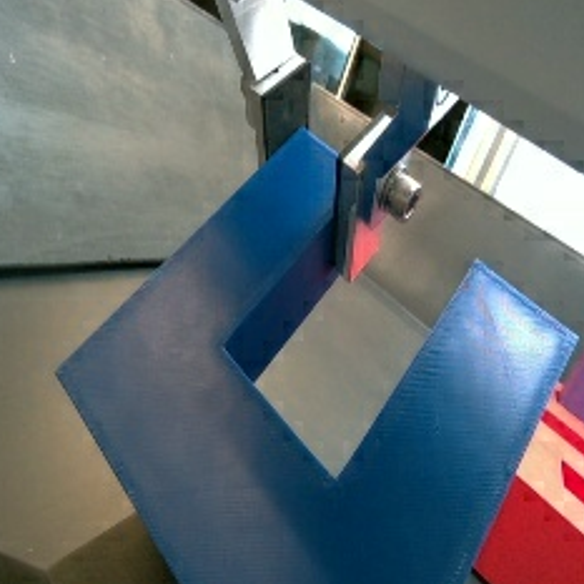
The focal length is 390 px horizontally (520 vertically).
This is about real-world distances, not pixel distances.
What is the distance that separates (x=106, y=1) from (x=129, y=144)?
0.308ft

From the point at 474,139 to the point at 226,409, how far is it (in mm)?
587

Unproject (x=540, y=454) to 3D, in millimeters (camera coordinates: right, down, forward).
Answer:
(152, 75, 235)

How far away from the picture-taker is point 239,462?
136 millimetres

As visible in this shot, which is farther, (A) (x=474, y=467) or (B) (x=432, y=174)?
(B) (x=432, y=174)

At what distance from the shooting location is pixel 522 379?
0.143 metres

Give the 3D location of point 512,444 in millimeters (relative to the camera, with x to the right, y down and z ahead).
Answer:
(77, 40, 133)

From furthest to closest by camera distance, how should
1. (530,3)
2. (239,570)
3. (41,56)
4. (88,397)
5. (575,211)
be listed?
(575,211) → (41,56) → (88,397) → (239,570) → (530,3)

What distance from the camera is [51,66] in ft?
0.889

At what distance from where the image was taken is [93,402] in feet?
0.484

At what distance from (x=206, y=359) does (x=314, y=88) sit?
1.678 ft

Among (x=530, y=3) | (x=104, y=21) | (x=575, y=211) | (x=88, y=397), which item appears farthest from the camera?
(x=575, y=211)

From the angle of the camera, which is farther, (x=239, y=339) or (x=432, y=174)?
(x=432, y=174)

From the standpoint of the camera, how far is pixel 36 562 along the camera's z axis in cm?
13.2

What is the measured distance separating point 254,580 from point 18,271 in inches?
8.03

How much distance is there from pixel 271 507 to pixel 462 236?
1.478 ft

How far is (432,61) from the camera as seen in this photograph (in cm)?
10.3

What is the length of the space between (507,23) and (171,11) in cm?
37.4

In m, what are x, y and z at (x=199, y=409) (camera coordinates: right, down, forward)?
(-0.034, 0.033, 0.145)

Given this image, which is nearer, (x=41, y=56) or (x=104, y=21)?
(x=41, y=56)

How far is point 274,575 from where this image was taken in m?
0.120

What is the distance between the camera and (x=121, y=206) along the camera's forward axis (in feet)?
0.962

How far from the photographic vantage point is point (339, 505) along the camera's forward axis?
128mm
